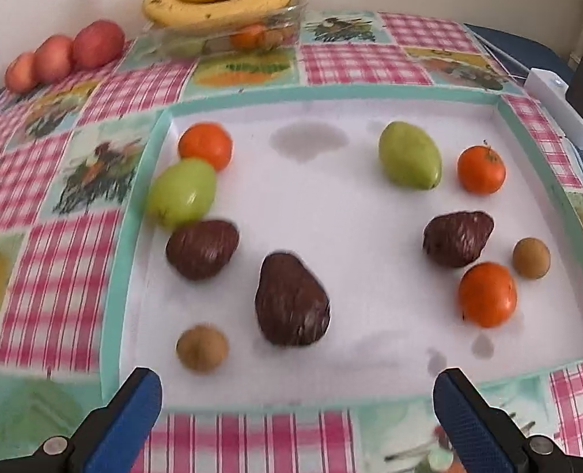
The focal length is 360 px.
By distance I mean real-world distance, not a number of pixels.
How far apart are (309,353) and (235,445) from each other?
0.203 ft

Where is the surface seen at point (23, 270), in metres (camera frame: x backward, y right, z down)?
(-0.222, -0.213, 0.021)

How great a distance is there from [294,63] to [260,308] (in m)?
0.280

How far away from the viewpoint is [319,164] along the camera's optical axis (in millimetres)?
252

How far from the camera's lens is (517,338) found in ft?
0.560

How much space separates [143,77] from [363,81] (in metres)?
0.249

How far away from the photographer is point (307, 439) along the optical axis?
15.1 cm

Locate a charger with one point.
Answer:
(579, 103)

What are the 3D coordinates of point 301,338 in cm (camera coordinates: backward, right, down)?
(-15.7, 0.5, 4.7)

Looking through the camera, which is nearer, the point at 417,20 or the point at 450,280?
the point at 450,280

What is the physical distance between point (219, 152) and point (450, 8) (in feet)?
1.569

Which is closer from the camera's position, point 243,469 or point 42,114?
point 243,469

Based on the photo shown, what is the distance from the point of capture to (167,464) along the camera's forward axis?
0.145m

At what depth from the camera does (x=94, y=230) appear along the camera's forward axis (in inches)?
9.33

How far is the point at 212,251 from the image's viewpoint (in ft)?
0.608

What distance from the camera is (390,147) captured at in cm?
22.1

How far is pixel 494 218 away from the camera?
8.60 inches
